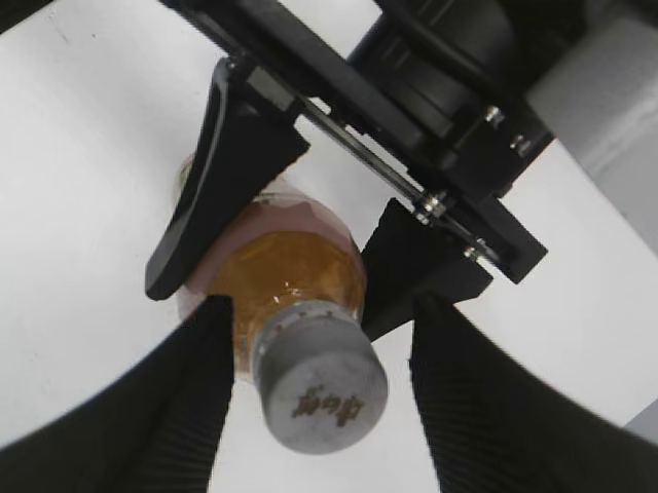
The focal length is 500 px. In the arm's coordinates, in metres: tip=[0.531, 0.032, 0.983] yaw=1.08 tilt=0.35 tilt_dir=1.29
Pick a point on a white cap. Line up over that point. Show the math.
White cap: at (321, 394)
Going straight down, the gripper lands at: (326, 333)
Gap right in the image ≈ -0.005 m
Gap up in the image ≈ -0.010 m
Image right, in the arm's axes = (cos(yaw), sin(yaw)) = (cos(1.08), sin(1.08)) = (0.471, 0.882)
Image up, in the arm's axes = (-sin(yaw), cos(yaw)) = (-0.882, 0.471)
Move = gap right × image right + gap up × image up = -0.005 × (0.471, 0.882) + (-0.010) × (-0.882, 0.471) = (0.006, -0.009) m
New position = tip + move = (0.531, 0.032) + (0.006, -0.009) = (0.537, 0.023) m
Distance to move = √(0.006² + (-0.009)²) = 0.011 m
Lined up before moving (within 0.02 m)? 0.011 < 0.02, so yes
